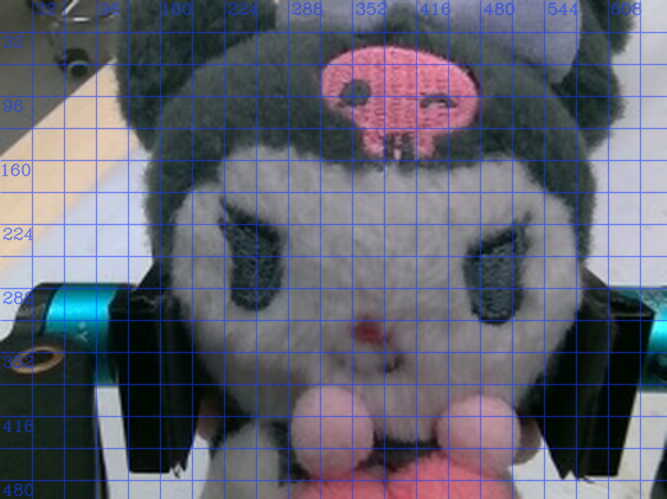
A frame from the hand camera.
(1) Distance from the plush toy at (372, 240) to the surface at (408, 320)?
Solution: ~11 mm
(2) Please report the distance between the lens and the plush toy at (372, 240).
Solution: ~64 mm
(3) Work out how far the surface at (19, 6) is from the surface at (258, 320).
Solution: ~1513 mm
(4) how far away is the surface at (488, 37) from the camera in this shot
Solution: ~73 mm
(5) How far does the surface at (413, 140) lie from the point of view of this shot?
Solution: ~67 mm
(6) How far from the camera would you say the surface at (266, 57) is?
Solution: ~70 mm
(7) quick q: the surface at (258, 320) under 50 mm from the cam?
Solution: no
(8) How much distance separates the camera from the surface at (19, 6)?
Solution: ~1253 mm
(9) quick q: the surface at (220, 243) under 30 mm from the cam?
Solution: no
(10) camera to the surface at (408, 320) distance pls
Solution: ~67 mm
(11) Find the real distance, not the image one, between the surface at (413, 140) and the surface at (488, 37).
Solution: ~19 mm
